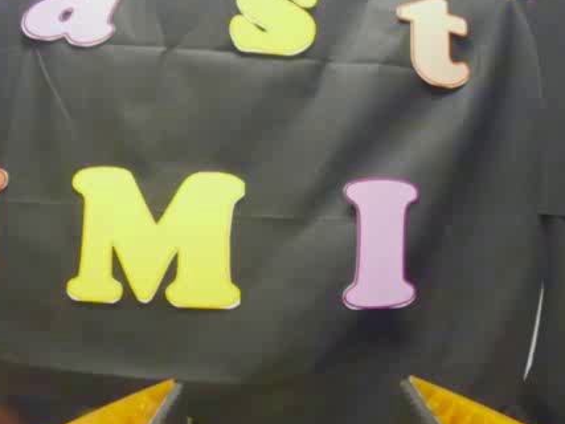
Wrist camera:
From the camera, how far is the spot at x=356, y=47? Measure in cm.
Estimated at 90.0 cm.

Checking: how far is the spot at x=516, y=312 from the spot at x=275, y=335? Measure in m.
Straight line: 0.564 m.

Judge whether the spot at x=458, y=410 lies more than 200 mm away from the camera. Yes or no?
no

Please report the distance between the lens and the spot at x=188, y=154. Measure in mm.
Somewhere near 855 mm.

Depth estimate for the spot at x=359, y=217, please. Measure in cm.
I'd say 85.9 cm.

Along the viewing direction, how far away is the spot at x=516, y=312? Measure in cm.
Close to 86.6 cm.

